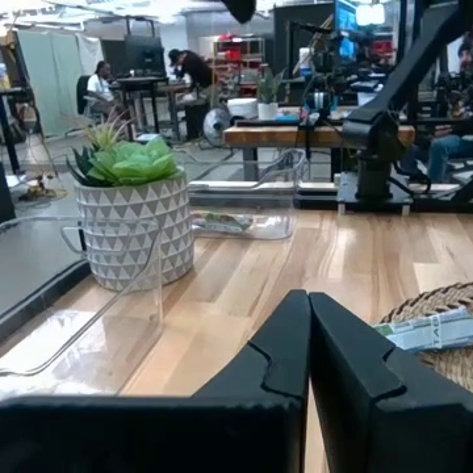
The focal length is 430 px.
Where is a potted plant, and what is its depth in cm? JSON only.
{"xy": [130, 178], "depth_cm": 46.4}
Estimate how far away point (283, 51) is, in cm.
351.4
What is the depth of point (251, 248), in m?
0.616
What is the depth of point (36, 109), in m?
4.683
